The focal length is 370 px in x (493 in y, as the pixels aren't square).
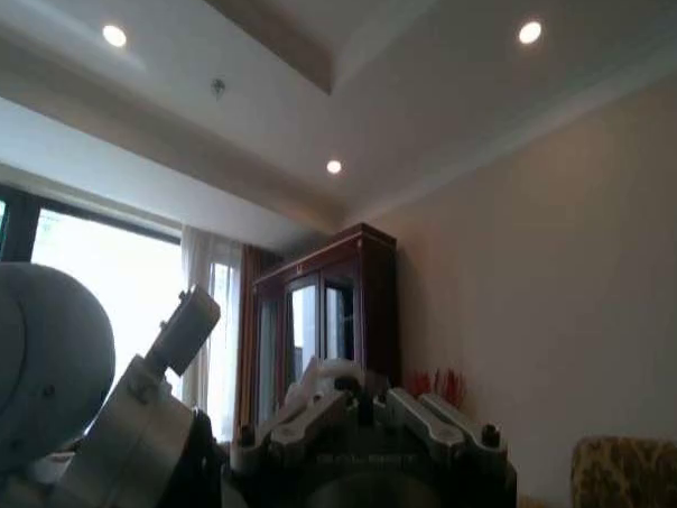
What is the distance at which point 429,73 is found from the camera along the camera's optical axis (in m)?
2.256

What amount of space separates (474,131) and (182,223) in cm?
272.4

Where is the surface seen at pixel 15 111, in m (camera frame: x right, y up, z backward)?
(-1.854, 0.611, -2.083)

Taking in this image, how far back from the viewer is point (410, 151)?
292.8cm

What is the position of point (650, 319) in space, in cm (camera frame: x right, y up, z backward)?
(156.2, -24.5, -181.2)

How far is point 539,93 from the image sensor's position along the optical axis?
236.9 centimetres

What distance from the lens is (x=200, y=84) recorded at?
2303mm

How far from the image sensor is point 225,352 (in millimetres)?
3679

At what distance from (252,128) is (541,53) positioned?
1.897 meters

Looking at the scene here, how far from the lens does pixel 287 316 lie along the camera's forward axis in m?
3.432

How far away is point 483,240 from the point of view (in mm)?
2557

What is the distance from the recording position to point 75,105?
221.7 centimetres

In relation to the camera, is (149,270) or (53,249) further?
(149,270)

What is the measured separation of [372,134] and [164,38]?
1.429 metres

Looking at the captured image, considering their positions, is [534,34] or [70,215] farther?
[70,215]

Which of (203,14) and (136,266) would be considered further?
(136,266)

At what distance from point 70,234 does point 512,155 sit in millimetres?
3639

